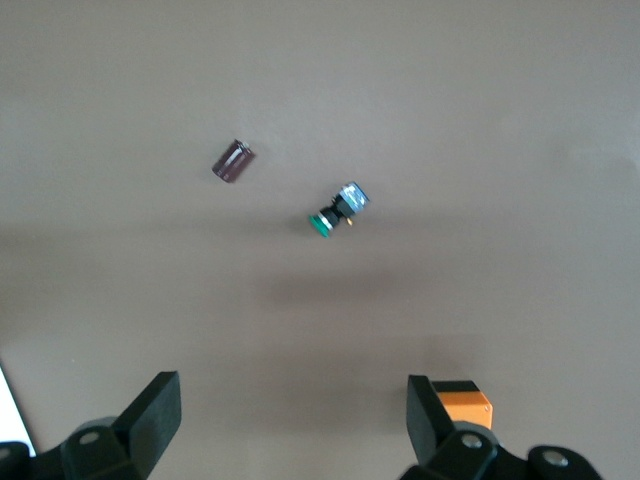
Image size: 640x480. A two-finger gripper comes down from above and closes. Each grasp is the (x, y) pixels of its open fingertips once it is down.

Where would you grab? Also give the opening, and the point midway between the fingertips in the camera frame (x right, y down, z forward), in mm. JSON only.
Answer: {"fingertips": [[325, 194], [354, 227]], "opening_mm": 61, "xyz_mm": [24, -41, 526]}

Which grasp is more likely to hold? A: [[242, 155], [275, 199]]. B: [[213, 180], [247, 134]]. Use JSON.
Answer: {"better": "B", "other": "finger_hits_object"}

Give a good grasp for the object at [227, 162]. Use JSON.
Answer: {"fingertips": [[220, 148], [250, 174]]}

